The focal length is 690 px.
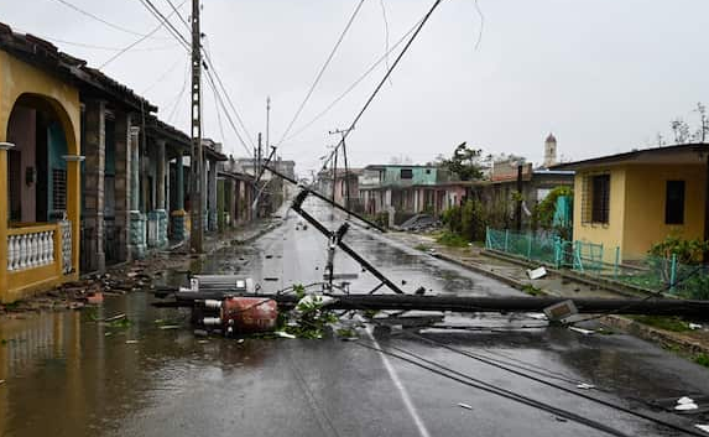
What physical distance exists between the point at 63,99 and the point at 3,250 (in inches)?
170

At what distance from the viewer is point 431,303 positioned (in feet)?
38.2

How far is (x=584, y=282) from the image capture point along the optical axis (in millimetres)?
17694

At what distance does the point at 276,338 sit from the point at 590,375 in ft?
14.8

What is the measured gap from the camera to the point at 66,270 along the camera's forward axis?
15.3 metres

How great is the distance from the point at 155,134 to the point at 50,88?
37.8 ft

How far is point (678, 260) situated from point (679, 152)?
2.67 meters

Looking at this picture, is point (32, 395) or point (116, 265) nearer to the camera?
point (32, 395)

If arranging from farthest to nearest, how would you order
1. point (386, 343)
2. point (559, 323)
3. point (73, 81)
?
point (73, 81)
point (559, 323)
point (386, 343)

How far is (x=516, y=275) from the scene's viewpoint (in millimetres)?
20170

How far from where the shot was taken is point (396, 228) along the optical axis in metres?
53.7

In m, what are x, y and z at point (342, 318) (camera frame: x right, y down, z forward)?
(-0.22, 1.79, 12.32)

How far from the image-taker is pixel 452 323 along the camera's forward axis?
12.3 meters

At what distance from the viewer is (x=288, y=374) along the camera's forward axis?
8190 millimetres

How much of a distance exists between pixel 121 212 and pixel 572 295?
504 inches

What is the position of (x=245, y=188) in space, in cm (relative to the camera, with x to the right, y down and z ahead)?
(-981, -267, 6223)

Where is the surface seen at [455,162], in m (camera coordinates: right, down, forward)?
(7.48, -4.10, 51.08)

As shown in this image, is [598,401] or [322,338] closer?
[598,401]

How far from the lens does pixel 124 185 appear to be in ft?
66.9

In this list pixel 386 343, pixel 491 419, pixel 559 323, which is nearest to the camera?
pixel 491 419

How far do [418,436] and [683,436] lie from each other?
247 cm

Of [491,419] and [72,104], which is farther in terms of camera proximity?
[72,104]

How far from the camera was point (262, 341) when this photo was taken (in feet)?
33.6
